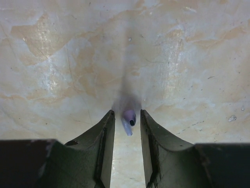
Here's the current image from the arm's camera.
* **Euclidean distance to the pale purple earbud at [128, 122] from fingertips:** 0.009 meters
